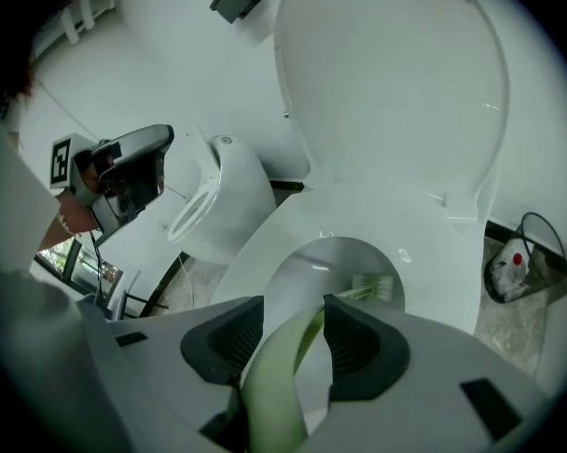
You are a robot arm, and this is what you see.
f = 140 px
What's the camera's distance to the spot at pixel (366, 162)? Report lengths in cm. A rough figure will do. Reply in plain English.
The spot at pixel (366, 162) has a depth from the camera of 22 centimeters.
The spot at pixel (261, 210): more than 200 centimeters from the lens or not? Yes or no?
No.
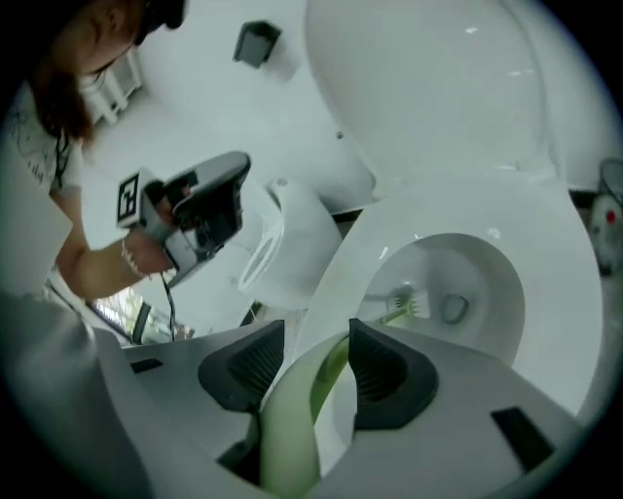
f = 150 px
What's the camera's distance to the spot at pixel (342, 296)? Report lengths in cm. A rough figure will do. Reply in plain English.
The spot at pixel (342, 296) has a depth from the camera of 23 centimeters.
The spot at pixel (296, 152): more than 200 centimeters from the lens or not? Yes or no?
No.
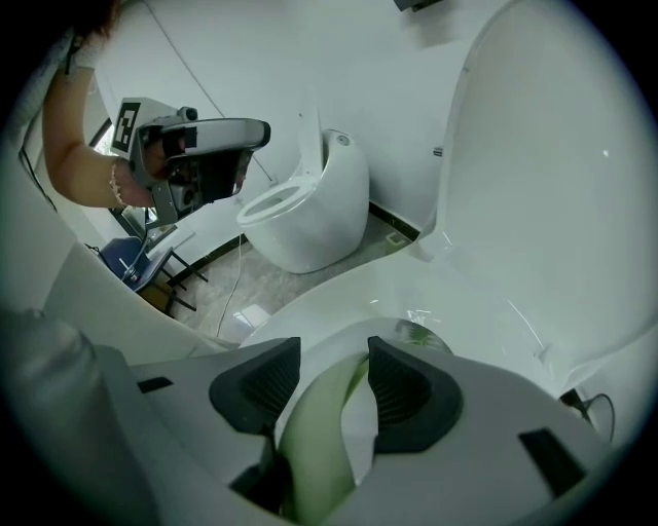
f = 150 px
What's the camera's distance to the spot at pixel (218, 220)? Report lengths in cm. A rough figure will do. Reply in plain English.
The spot at pixel (218, 220) has a depth from the camera of 119 centimeters.
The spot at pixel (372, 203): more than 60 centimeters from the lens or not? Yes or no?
Yes.
